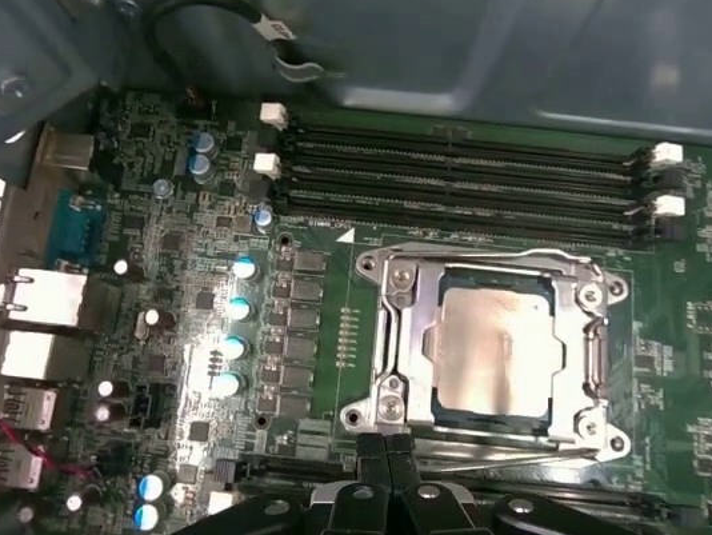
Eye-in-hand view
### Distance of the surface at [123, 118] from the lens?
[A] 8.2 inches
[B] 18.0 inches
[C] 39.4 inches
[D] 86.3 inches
A

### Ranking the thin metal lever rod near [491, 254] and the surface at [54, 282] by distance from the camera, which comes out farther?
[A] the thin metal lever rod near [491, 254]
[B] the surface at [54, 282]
A

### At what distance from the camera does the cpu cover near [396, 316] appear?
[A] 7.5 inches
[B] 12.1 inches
A

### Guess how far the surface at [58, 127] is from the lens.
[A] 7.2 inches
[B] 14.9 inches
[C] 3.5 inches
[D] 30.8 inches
A

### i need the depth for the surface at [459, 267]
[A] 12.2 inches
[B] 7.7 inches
B

